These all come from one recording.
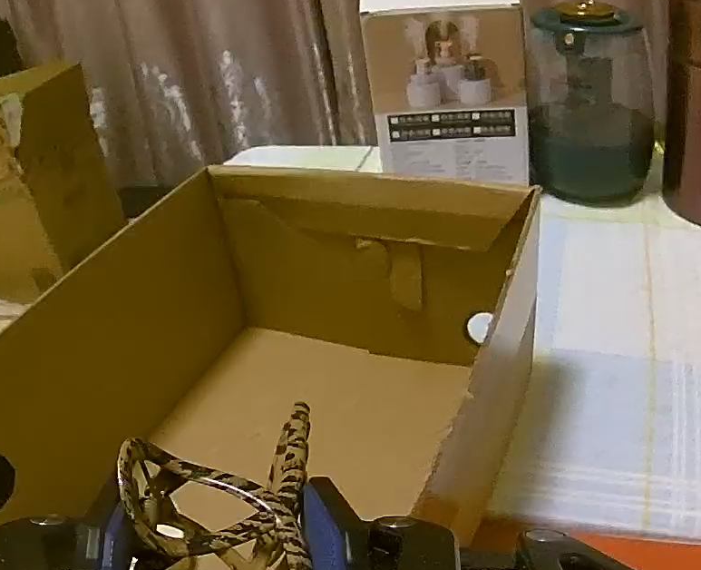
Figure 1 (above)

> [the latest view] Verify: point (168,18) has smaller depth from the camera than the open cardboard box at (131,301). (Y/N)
N
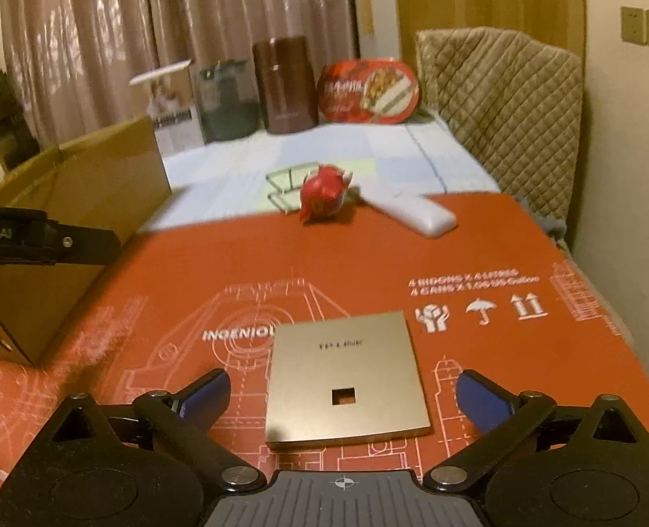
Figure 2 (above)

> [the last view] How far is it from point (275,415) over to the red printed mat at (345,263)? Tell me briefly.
approx 0.153 metres
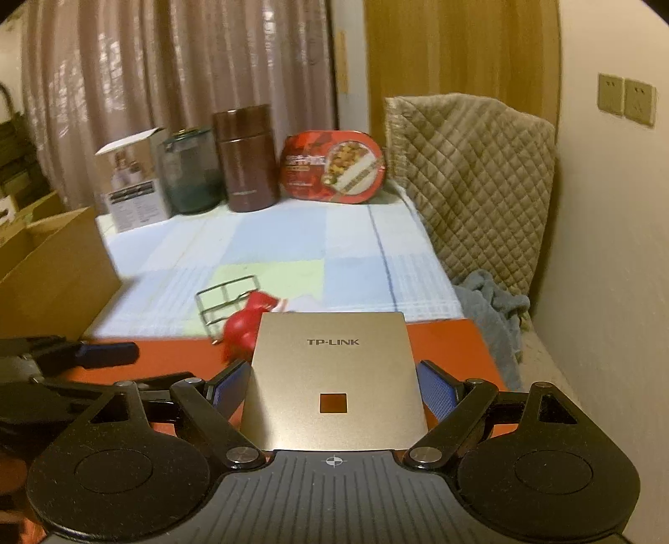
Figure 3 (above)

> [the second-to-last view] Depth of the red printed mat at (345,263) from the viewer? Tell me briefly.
It's roughly 0.301 metres from the lens.
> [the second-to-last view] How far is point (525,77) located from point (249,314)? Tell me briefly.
Best guess: 0.764 metres.
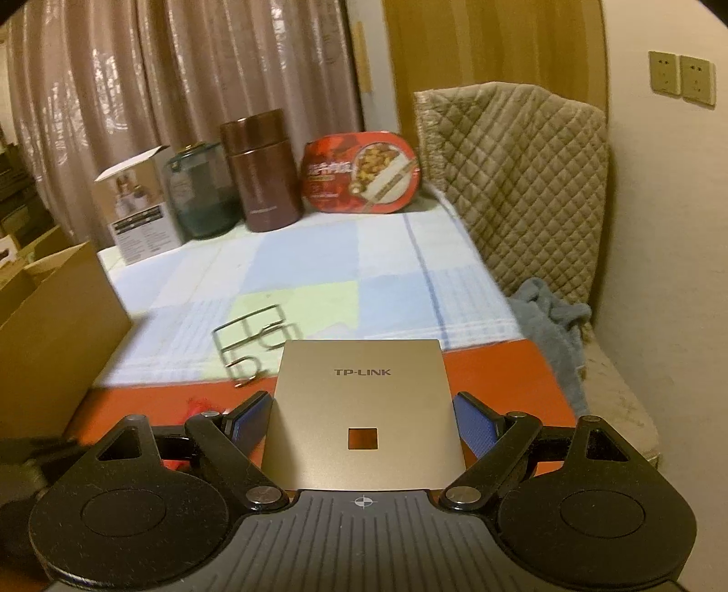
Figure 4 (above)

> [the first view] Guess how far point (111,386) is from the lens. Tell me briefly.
I'd estimate 0.366 metres.
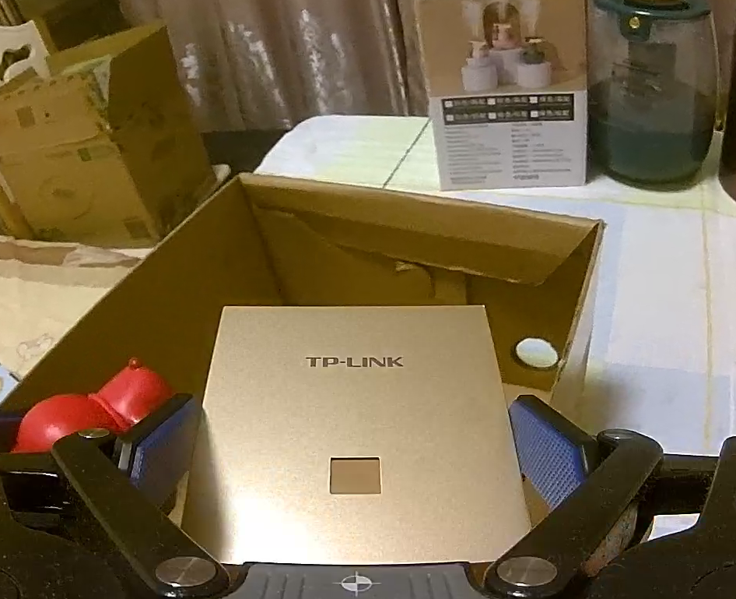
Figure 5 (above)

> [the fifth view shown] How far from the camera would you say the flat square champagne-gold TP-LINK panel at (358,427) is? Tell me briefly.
Close to 0.139 metres.
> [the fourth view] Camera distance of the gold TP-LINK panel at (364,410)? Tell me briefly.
Estimated at 0.135 metres.
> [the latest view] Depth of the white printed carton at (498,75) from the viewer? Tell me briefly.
The camera is 0.426 metres from the white printed carton at (498,75).
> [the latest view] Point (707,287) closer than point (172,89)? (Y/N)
Y
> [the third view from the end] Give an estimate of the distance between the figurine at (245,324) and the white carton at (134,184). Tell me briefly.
It comes to 0.471 metres.
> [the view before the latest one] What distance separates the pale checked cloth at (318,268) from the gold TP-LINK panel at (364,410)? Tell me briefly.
I'd say 0.299 metres.
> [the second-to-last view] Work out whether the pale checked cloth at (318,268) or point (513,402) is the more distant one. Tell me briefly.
The pale checked cloth at (318,268) lies farther out.
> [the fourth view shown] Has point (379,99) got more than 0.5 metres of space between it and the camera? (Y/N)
Y
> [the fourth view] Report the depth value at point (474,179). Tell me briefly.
I'd estimate 0.553 metres.
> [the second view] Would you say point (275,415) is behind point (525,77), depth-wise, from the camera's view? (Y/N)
N
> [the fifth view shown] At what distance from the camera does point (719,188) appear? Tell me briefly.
The camera is 0.446 metres from point (719,188).
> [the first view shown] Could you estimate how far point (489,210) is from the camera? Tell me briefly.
Looks like 0.357 metres.
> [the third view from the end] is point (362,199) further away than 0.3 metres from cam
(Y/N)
Y
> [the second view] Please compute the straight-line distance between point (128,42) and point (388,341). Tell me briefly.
Straight line: 1.800 metres.
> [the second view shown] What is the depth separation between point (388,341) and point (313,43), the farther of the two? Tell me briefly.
Estimated 1.132 metres.
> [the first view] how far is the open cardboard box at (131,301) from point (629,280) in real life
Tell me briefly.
Around 0.359 metres, point to point.
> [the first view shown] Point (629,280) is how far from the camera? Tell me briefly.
Somewhere near 0.488 metres.
